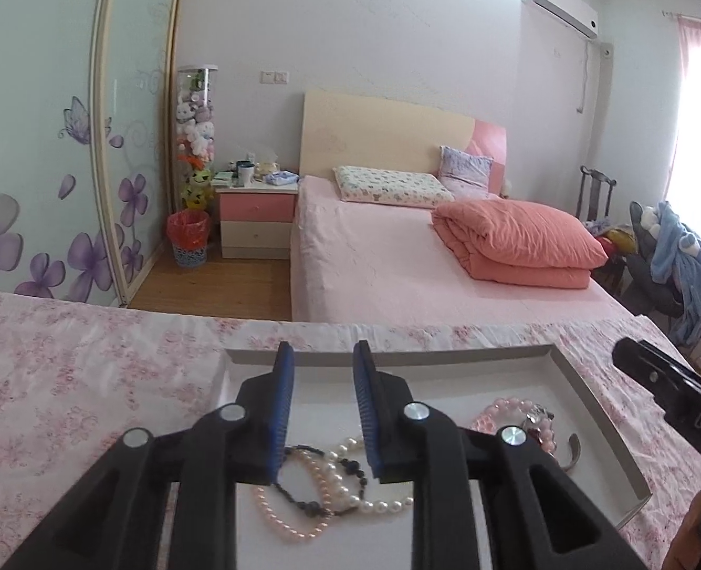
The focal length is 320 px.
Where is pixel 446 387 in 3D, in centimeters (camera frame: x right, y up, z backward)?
(8.6, -9.1, -27.0)

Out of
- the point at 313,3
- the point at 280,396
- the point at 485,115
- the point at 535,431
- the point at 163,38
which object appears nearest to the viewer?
the point at 280,396

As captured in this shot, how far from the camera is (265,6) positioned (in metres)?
1.386

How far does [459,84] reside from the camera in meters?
1.850

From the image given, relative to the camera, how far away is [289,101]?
1761 mm

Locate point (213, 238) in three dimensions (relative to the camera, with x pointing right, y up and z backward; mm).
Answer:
(-851, 287, -1878)

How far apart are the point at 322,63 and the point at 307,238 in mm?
1247

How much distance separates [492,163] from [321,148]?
1.228 m

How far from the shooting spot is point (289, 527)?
15.1 centimetres

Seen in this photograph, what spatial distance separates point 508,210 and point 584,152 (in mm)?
2138

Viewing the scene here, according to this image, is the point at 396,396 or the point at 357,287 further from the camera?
the point at 357,287

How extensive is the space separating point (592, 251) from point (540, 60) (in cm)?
185.9

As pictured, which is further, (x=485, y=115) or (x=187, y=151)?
(x=485, y=115)

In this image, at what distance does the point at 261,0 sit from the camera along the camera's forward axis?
53.45 inches

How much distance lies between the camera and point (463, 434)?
7.1cm

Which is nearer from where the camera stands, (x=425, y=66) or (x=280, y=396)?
(x=280, y=396)

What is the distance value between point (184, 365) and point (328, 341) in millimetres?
138

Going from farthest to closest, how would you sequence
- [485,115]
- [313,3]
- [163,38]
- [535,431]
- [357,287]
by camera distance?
[485,115] → [313,3] → [163,38] → [357,287] → [535,431]

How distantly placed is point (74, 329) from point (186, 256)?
5.194 feet

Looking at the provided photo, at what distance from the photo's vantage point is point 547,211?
3.915 feet

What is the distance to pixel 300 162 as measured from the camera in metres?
1.900

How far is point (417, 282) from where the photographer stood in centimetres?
105.8

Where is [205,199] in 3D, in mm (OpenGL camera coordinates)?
(-867, 514, -1755)
